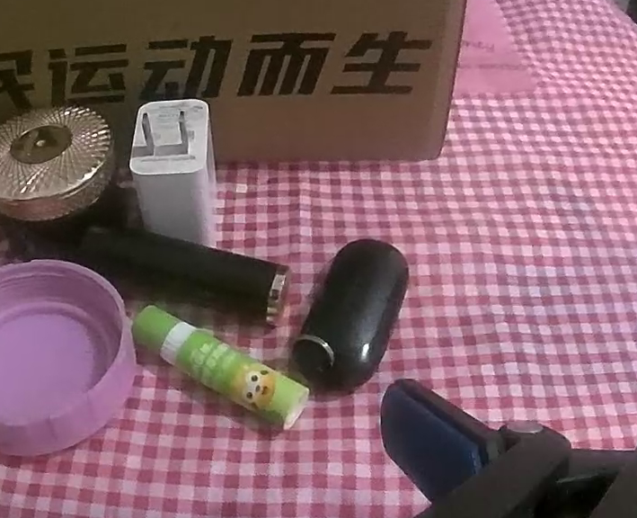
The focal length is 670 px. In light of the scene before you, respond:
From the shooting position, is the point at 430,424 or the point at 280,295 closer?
the point at 430,424

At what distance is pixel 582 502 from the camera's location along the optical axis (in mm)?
84

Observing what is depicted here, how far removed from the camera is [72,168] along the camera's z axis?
225 mm

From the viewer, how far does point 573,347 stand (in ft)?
0.767

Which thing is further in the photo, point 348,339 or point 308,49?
point 308,49

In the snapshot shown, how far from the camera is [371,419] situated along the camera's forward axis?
21.3 centimetres

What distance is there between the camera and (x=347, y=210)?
0.888 feet

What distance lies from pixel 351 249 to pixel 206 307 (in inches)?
2.21

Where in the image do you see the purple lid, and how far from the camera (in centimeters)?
(29,360), 21.6 centimeters

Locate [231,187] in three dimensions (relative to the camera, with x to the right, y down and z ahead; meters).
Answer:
(-0.036, -0.030, 0.278)

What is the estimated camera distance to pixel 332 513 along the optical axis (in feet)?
0.628

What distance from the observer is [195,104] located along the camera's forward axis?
9.60 inches

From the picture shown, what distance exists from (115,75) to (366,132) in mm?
105

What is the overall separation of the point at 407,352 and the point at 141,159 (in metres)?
0.114

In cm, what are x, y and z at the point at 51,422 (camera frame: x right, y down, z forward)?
(-7.8, 5.0, 18.4)

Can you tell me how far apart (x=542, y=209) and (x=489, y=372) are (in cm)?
8.7

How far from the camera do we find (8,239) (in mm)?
243

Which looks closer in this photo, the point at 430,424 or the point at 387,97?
the point at 430,424
